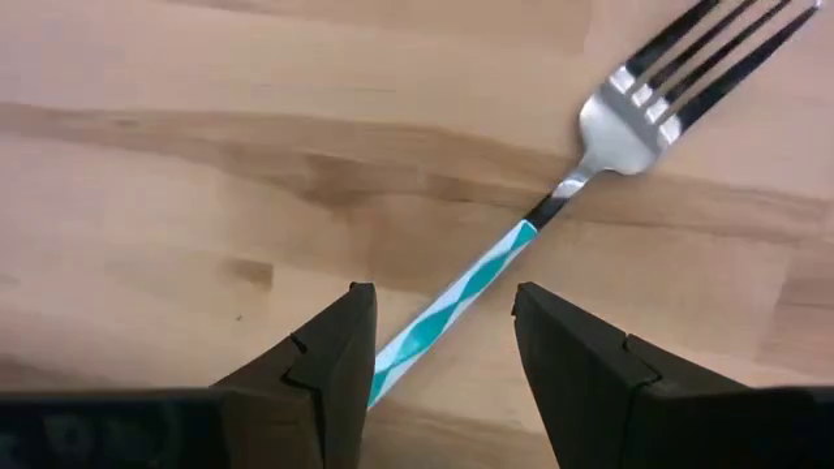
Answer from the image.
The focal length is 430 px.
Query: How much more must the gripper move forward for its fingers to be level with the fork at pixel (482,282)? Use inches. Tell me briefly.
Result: That'd be 1.3 inches.
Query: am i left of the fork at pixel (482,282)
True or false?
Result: true
